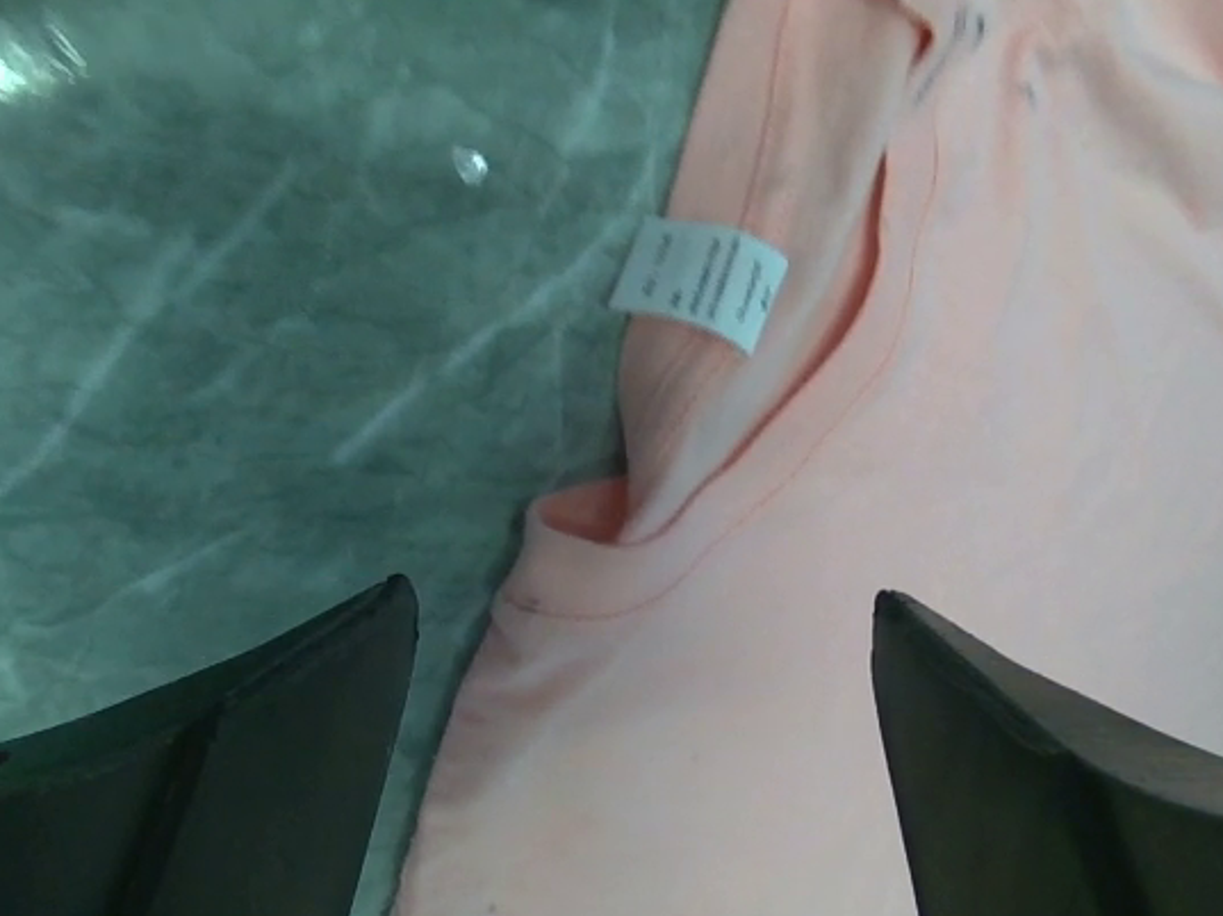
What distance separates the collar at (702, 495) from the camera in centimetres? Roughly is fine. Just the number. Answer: 23
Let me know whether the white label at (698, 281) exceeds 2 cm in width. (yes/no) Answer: yes
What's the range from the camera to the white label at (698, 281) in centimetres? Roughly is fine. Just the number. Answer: 19
